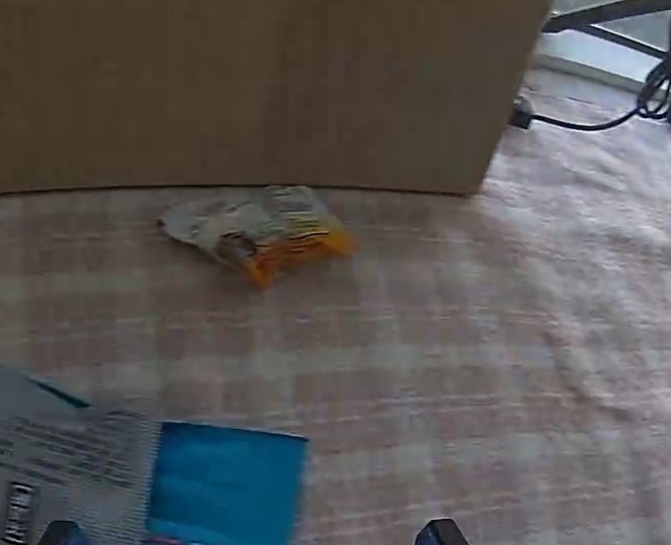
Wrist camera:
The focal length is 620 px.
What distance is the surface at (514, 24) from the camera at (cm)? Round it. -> Roughly 19 centimetres from the viewpoint.
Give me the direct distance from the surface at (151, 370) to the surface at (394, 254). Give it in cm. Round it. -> Approximately 11 centimetres.
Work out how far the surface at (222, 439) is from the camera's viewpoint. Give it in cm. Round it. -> Its depth is about 19 centimetres.
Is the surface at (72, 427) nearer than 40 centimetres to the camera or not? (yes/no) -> yes
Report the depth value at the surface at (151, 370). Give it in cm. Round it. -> Maybe 20 centimetres.
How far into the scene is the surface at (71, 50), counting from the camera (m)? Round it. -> Close to 0.17 metres.
